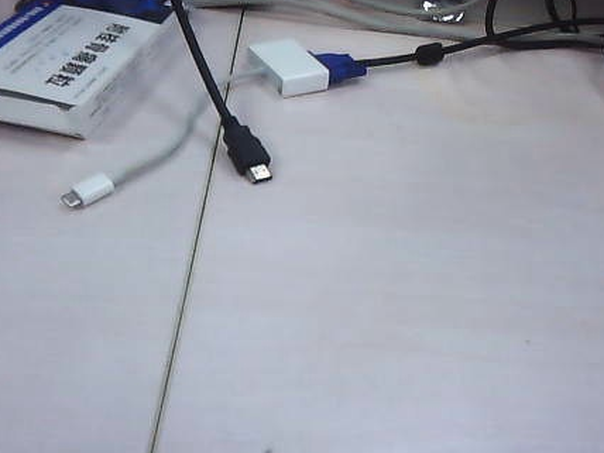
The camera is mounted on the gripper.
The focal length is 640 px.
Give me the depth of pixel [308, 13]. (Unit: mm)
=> Depth: 588mm.
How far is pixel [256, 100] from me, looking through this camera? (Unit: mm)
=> Roughly 448mm from the viewpoint.
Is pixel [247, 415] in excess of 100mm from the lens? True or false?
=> true
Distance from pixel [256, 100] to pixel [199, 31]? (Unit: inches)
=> Somewhere around 4.8in.
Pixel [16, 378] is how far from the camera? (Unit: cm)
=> Its depth is about 25.4cm.
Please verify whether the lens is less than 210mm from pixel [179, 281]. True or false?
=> false
